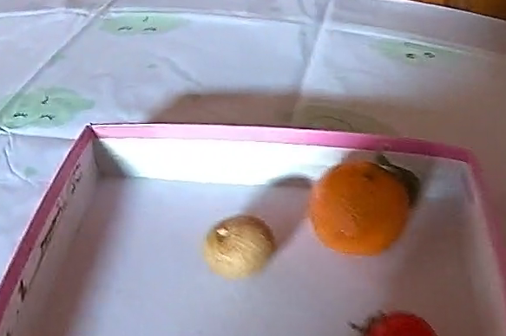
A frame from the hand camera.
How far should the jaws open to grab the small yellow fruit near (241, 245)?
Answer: In reality, the small yellow fruit near (241, 245) is 0.028 meters wide.
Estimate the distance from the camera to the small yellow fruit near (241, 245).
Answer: The camera depth at the small yellow fruit near (241, 245) is 0.206 meters.
